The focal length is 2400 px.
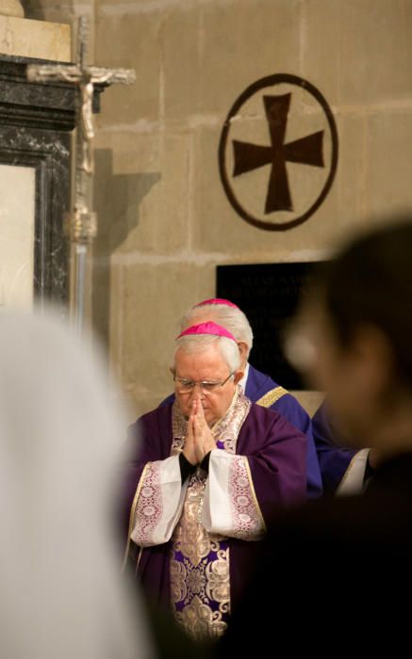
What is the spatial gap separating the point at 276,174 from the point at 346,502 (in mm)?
12076

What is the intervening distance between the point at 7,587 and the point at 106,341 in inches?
560

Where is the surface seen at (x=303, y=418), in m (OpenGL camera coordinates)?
(0.45, -0.41, -11.09)

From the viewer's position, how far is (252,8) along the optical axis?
15.6 meters

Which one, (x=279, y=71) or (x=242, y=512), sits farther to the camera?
(x=279, y=71)

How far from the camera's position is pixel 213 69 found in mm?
15766

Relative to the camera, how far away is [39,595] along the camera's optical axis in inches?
87.7

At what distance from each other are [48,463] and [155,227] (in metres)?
13.9

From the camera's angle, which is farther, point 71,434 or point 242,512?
point 242,512

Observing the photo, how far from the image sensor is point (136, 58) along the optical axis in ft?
53.4

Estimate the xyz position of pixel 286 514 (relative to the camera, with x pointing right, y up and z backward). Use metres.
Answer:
(0.10, -0.24, -3.09)

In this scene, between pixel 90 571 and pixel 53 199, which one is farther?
pixel 53 199

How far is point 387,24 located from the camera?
14.6 metres

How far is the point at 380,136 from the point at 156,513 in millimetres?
5789

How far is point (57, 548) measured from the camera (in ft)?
7.36

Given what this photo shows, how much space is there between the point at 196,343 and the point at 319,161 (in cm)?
538

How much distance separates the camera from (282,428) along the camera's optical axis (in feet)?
32.2

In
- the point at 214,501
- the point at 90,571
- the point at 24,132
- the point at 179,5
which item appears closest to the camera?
the point at 90,571

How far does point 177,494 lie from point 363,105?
5880 millimetres

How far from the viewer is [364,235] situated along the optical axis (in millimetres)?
3311

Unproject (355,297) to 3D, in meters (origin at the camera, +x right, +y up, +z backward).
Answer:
(0.20, 0.04, -3.28)

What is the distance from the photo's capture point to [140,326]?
1616 cm

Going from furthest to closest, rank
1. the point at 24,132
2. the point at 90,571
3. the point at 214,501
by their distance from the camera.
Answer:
the point at 24,132 → the point at 214,501 → the point at 90,571
